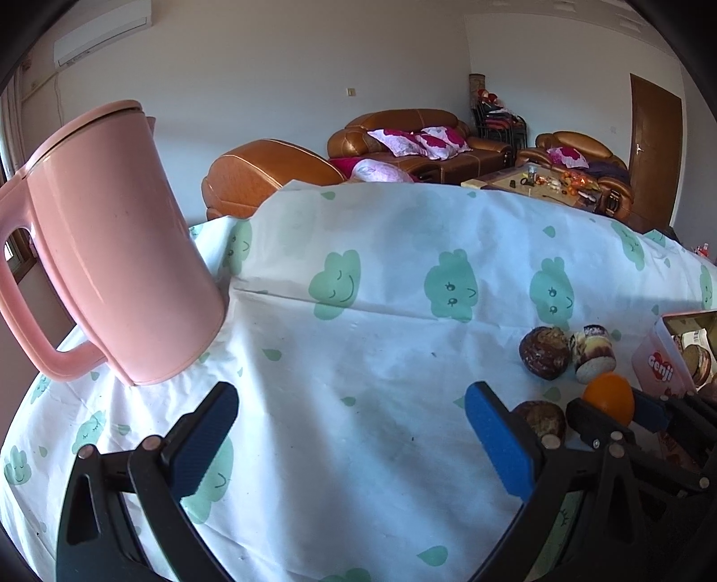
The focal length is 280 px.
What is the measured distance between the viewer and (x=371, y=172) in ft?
3.758

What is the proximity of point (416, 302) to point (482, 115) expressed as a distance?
13.697 ft

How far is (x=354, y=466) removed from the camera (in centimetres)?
12.5

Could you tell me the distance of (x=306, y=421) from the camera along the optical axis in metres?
0.146

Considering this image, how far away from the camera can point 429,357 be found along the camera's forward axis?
0.575 ft

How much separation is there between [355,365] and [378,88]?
10.195 ft

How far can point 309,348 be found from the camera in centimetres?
18.9

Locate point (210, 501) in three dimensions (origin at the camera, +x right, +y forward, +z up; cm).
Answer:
(-7.6, 10.6, -10.6)

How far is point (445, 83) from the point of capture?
2622mm

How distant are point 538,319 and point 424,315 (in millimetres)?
95

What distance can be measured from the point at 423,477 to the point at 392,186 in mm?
245

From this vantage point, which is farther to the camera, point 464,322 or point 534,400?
point 464,322

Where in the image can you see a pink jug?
(112, 250)

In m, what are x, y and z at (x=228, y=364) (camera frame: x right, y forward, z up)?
(-0.090, 0.185, -0.043)

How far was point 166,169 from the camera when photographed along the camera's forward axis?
1.500m

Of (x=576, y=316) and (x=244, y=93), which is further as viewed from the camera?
(x=244, y=93)

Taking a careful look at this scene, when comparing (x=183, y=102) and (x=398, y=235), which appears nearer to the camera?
(x=398, y=235)

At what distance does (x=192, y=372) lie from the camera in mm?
188
